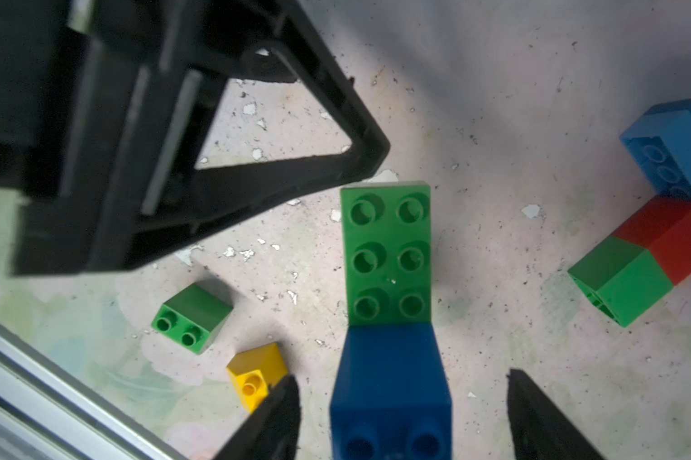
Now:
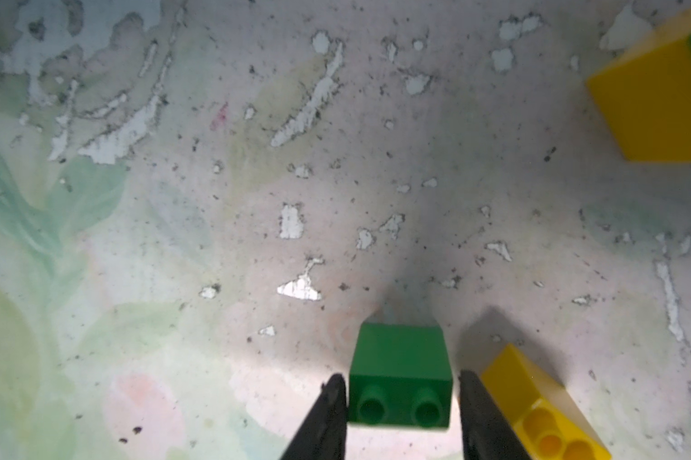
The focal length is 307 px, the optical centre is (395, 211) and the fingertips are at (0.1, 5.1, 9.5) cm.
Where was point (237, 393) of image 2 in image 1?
[116, 285]
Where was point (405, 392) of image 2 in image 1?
[182, 326]
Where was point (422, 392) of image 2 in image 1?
[189, 330]
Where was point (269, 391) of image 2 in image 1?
[135, 294]
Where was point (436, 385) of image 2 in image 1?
[198, 330]
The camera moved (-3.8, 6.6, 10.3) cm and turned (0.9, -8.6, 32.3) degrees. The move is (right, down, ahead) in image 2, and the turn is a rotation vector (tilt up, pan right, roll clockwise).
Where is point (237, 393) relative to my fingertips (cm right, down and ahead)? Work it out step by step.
In image 1: (116, 285)
Lens distortion: small, but non-square pixels can throw off triangulation
Depth by eye ≈ 12.4 cm
Right of the camera ≈ -6.4 cm
Down from the camera ≈ 6.9 cm
Offset = (right, down, depth) − fingertips = (-6.4, 6.9, 12.4) − (0.1, 5.1, 9.5) = (-6.5, 1.8, 2.9) cm
Between the fingers? no
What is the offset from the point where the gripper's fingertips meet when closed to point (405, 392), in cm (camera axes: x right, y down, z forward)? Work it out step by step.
In image 1: (182, 326)
Lens distortion: small, but non-square pixels can throw off triangulation
Depth by eye ≈ 8.2 cm
Right of the camera ≈ 0.3 cm
Down from the camera ≈ 4.5 cm
Offset = (right, down, depth) − fingertips = (0.3, 4.5, 8.2) − (0.1, 5.1, 9.5) = (0.2, -0.6, -1.3) cm
Between the fingers? maybe
